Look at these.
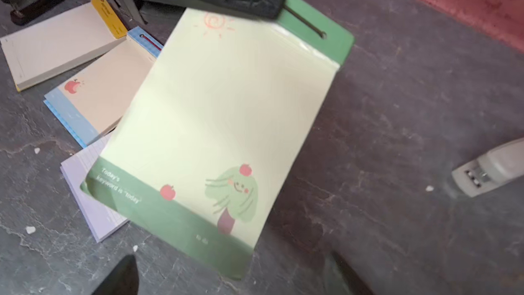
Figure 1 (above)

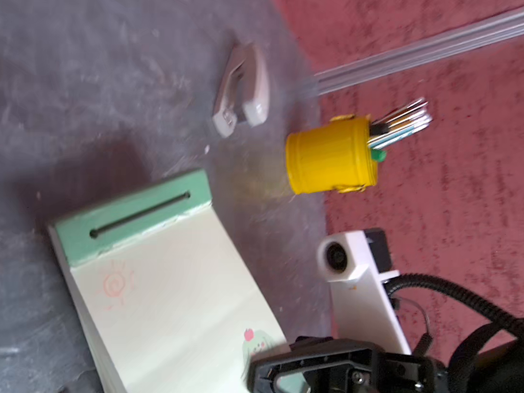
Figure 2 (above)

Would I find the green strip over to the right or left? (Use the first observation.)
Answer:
left
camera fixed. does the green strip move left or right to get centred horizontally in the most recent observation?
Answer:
right
